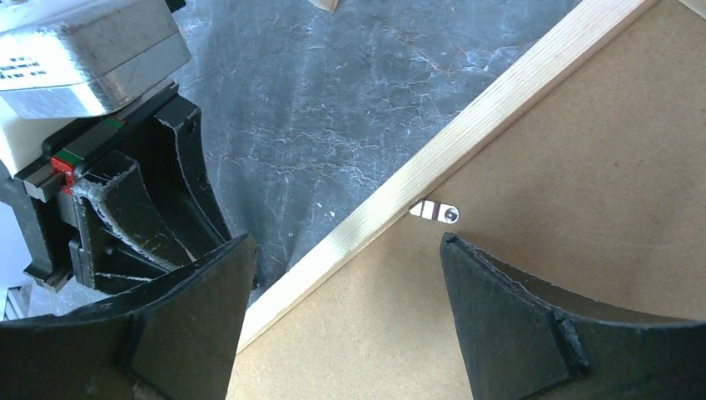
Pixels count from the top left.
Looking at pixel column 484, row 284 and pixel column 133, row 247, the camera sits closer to pixel column 484, row 284.
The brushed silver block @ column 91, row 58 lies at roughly 9.0 cm from the camera.
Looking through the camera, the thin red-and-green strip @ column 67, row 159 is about 12.7 cm away.
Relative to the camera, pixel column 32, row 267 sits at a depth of 17.4 cm.
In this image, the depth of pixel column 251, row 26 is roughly 24.1 cm.
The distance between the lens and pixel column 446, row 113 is 16.5 cm.
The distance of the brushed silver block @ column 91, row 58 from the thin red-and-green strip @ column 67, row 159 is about 5.6 cm.
